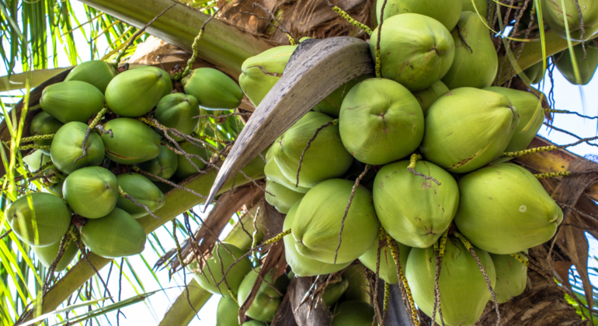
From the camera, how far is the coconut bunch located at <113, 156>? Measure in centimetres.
155.3 centimetres.
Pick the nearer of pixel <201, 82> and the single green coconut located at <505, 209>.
The single green coconut located at <505, 209>.
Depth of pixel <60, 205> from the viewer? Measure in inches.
55.5 inches.
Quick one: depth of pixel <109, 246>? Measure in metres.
1.461 metres.
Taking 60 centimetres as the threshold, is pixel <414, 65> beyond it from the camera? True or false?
True.
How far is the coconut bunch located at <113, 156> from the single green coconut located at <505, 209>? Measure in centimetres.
99.8 centimetres.
